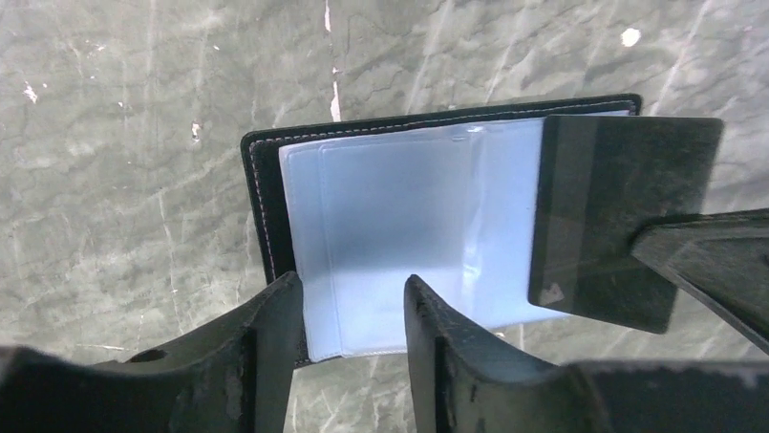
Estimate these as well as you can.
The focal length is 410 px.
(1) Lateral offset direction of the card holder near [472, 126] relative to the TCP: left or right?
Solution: Right
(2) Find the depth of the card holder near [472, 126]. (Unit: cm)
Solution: 15.4 centimetres
